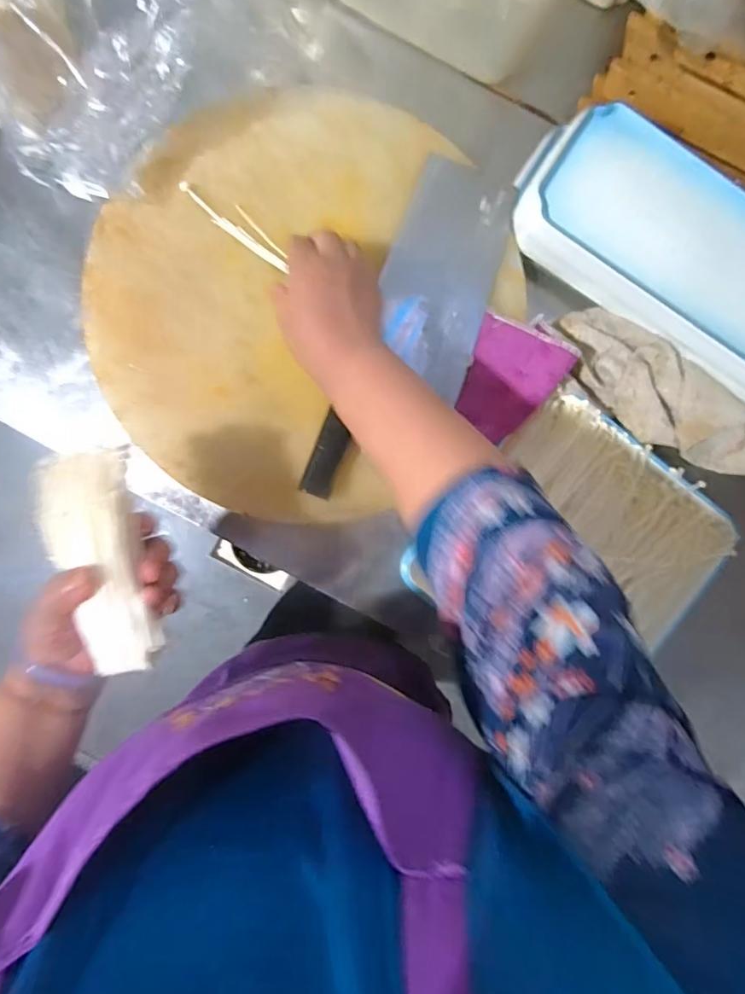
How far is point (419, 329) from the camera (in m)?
0.456
